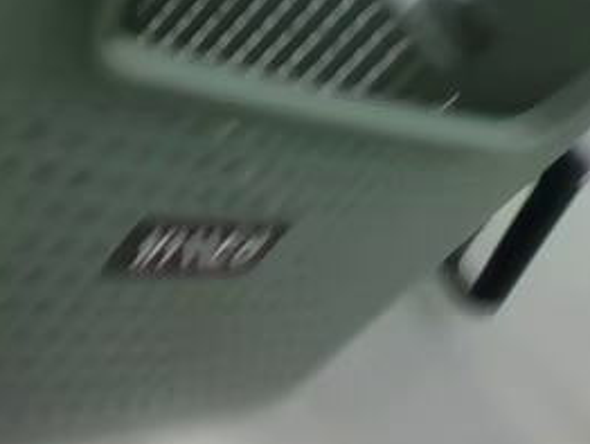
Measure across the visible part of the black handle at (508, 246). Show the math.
Actual size: about 8.4 cm
Opposite edges: (458, 298), (588, 167)
Size in pixels = sqrt((588 - 458)^2 + (298 - 167)^2) = 185 px
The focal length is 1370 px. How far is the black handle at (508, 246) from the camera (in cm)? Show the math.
Distance = focal length * actual size / size in pixels = 1370 * 8.4 / 185 = 62.2 cm
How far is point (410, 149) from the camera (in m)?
0.355
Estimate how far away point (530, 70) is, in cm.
47.2
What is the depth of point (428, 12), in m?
0.600
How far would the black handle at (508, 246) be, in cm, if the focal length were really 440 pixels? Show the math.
Distance = focal length * actual size / size in pixels = 440 * 8.4 / 185 = 20.0 cm
